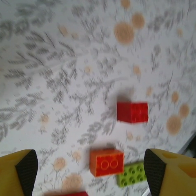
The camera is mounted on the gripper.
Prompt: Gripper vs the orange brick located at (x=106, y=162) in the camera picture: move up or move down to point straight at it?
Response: down

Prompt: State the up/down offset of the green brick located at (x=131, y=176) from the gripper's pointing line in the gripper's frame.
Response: 16.2 cm down

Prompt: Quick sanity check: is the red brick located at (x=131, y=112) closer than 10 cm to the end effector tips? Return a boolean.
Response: false

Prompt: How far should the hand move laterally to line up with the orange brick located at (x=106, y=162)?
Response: 2.6 cm to the right

